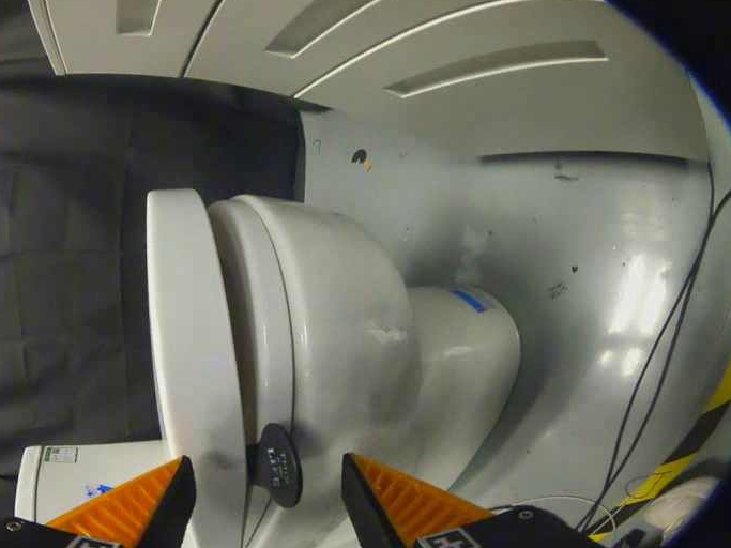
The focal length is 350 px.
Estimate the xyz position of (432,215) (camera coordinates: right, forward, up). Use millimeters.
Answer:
(129, 640, 124)

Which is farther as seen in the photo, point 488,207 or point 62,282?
point 62,282

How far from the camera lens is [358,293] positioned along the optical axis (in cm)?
21.2

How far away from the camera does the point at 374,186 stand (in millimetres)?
785

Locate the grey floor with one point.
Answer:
(593, 269)

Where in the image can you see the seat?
[250,301]

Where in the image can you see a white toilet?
(347, 344)

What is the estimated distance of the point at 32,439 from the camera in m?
0.65

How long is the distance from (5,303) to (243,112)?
1.07 metres

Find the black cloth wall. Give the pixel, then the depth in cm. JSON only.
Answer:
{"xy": [58, 269], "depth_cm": 74.7}

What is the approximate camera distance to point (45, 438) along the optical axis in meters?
0.68

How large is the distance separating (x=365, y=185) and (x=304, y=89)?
1.695 ft

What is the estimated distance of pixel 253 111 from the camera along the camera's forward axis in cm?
104.9

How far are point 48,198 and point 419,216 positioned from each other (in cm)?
102.8

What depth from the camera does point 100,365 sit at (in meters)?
0.83

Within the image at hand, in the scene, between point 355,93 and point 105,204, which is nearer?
point 355,93

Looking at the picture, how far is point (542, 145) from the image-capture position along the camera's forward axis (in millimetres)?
352

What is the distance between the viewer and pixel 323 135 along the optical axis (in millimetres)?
1009

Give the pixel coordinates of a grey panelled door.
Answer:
(390, 12)

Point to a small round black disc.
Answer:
[279, 463]

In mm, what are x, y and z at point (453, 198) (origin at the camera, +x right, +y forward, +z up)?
(162, 605, 154)

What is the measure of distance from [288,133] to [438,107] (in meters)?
0.95

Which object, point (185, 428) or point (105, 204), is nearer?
point (185, 428)
